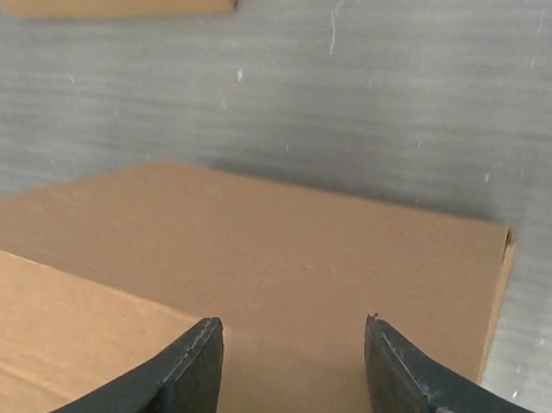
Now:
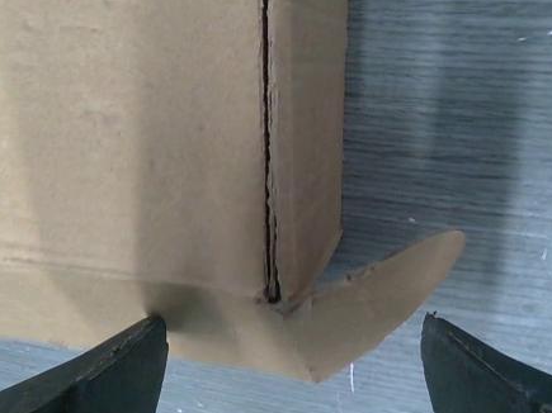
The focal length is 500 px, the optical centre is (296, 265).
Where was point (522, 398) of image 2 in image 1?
on the gripper
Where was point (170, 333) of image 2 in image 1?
on the gripper
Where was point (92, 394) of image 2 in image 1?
on the gripper
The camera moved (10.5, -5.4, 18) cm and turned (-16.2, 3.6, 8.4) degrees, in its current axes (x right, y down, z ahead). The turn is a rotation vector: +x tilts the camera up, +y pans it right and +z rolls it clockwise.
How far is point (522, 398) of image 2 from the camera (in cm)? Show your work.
Match in image 1: it moves with the camera, so can't triangulate
Depth ≈ 8.4 cm
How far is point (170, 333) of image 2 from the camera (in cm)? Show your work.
Match in image 1: it moves with the camera, so can't triangulate
Depth ≈ 14.7 cm
